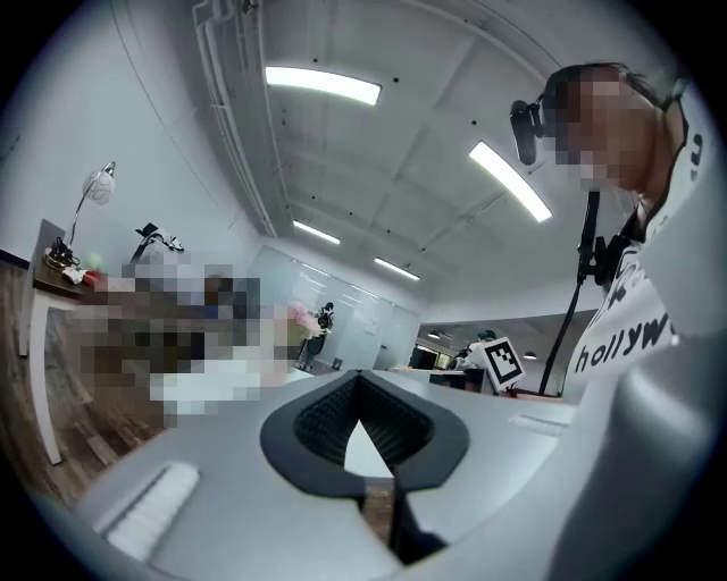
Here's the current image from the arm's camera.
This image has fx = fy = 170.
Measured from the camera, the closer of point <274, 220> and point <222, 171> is point <222, 171>.
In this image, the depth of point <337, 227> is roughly 4.77 meters.
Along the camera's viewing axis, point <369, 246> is 5.24 meters out.
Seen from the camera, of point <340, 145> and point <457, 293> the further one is point <457, 293>.
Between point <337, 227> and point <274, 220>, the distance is 1.89 meters.
